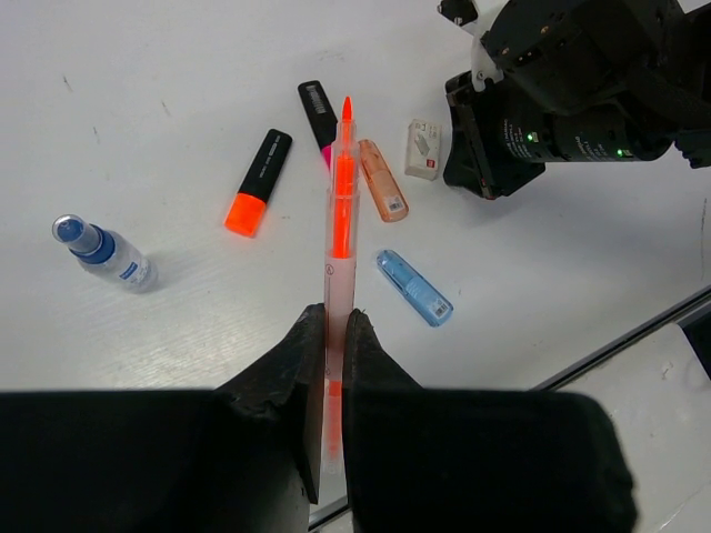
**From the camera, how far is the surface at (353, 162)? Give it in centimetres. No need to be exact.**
12 cm

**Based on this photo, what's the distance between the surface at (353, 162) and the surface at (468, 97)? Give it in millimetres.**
231 mm

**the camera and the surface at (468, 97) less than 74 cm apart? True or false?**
True

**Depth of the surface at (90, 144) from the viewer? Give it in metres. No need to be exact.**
0.38 m

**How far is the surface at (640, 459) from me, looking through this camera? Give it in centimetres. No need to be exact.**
41 cm

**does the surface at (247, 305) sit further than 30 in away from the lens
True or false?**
False

